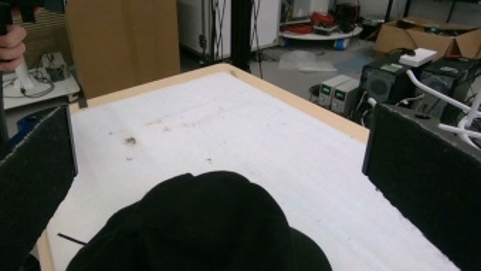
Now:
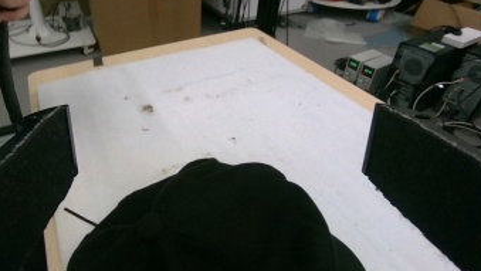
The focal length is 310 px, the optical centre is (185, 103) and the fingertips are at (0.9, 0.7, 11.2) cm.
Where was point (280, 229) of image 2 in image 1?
[244, 220]
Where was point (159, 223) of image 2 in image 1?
[140, 221]
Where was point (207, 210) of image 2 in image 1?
[181, 208]
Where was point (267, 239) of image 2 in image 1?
[234, 229]
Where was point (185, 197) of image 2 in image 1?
[161, 200]
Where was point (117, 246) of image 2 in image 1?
[106, 244]
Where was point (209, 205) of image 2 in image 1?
[182, 204]
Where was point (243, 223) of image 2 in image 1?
[212, 217]
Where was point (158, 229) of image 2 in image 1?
[140, 226]
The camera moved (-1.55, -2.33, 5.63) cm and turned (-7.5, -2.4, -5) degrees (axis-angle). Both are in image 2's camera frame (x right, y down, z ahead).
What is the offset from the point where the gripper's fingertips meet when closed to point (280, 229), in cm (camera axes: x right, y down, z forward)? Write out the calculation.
Match in image 1: (244, 220)
Lens distortion: small
With the camera's turn undone = (244, 220) rotated by (7.5, 2.4, 5) degrees = (247, 181)
Shift in y = 181 − 229 = -48 px
Pixels from centre = 181 − 103 = 78 px
Depth = (focal length × move down − pixels from centre × move ahead) ÷ shift = (310 × (-2.33) − 78 × 5.63) ÷ (-48) = (-722.3 − 439.14) ÷ (-48) = -1161.44 ÷ (-48) = 24.2 cm
Right of the camera = (x − centre x) × depth ÷ focal length = (280 − 185) × 24.2 ÷ 310 = 7.4 cm
Down from the camera = (y − centre y) × depth ÷ focal length = (229 − 103) × 24.2 ÷ 310 = 9.8 cm
Offset = (right, down, depth) − fingertips = (7.4, 9.8, 24.2) − (0.9, 0.7, 11.2) = (6.5, 9.1, 13.0) cm
Between the fingers? no
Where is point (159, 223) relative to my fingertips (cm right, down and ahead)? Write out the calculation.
Match in image 1: (140, 221)
Lens distortion: small
With the camera's turn undone = (140, 221) rotated by (7.5, 2.4, 5) degrees = (147, 172)
Shift in y = 172 − 223 = -51 px
Pixels from centre = 172 − 103 = 69 px
Depth = (focal length × move down − pixels from centre × move ahead) ÷ shift = (310 × (-2.33) − 69 × 5.63) ÷ (-51) = (-722.3 − 388.47) ÷ (-51) = -1110.77 ÷ (-51) = 21.8 cm
Right of the camera = (x − centre x) × depth ÷ focal length = (159 − 185) × 21.8 ÷ 310 = -1.8 cm
Down from the camera = (y − centre y) × depth ÷ focal length = (223 − 103) × 21.8 ÷ 310 = 8.4 cm
Offset = (right, down, depth) − fingertips = (-1.8, 8.4, 21.8) − (0.9, 0.7, 11.2) = (-2.7, 7.7, 10.6) cm
Between the fingers? no
